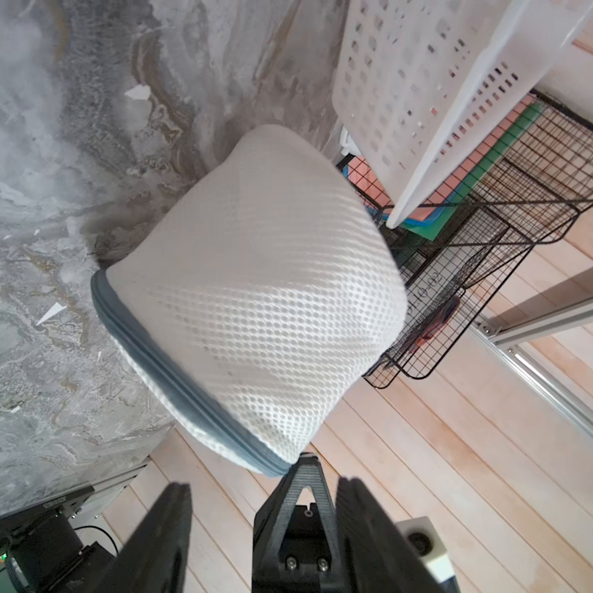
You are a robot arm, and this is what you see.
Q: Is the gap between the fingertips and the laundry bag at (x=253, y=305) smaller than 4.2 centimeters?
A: nope
